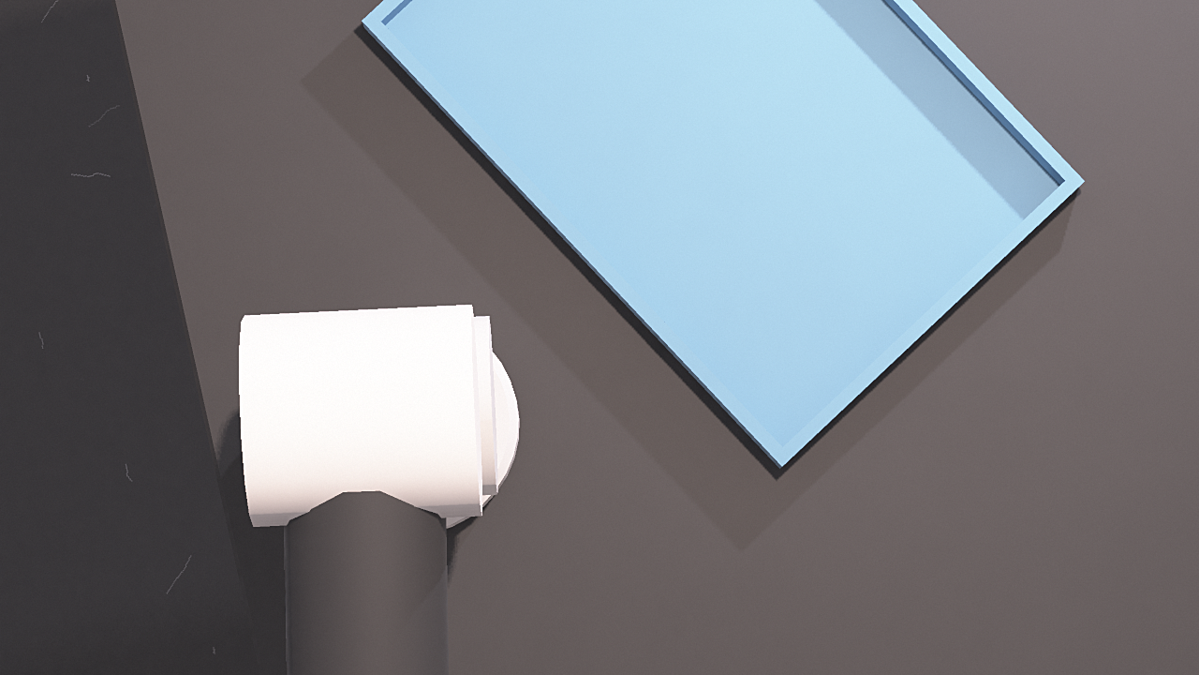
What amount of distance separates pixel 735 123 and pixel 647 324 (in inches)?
4.06

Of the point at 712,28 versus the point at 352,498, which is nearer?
the point at 352,498

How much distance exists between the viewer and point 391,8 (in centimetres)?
194.1

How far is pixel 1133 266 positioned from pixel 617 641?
291 millimetres

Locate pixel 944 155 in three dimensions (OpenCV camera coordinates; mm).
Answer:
(158, -83, 1956)

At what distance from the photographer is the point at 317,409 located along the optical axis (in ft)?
4.915

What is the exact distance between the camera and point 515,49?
1.959 metres

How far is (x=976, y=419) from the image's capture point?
6.398ft

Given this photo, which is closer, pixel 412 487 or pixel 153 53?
pixel 412 487

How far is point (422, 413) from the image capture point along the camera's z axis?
1.498m

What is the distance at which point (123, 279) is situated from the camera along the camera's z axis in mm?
2857

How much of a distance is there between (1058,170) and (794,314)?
13.6 cm

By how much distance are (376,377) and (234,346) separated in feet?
1.512

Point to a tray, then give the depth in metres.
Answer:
(747, 173), 1.955 metres

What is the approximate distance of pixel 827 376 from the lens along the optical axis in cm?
194.8

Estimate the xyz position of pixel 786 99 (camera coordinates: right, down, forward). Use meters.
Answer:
(0.086, -0.109, 1.958)

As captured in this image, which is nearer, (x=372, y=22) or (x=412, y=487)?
(x=412, y=487)

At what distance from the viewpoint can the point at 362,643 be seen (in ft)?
4.967
